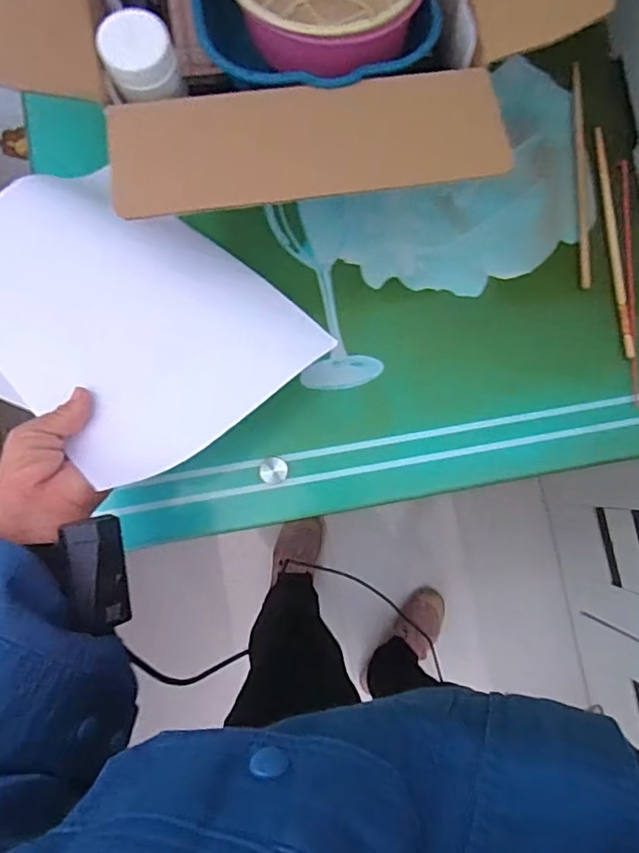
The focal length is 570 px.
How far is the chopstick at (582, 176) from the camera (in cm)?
57.5
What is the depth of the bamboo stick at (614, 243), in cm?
57.2
